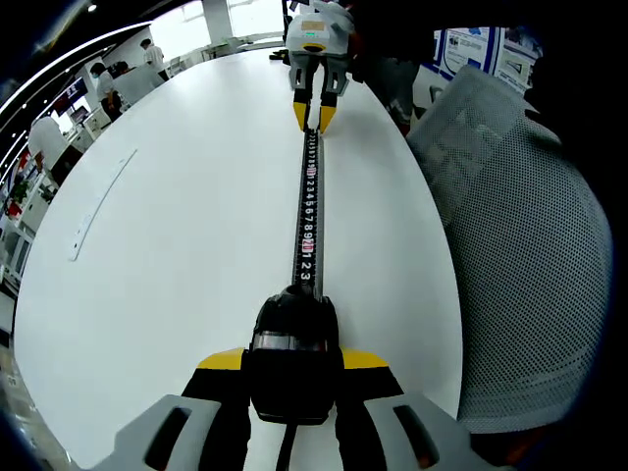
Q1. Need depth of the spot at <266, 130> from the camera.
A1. 31 cm

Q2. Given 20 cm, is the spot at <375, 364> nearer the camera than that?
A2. yep

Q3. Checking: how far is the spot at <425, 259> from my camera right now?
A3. 19 cm

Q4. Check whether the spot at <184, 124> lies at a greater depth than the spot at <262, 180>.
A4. yep

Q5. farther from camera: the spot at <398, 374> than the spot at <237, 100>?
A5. nope

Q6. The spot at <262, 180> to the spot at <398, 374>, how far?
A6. 26 cm

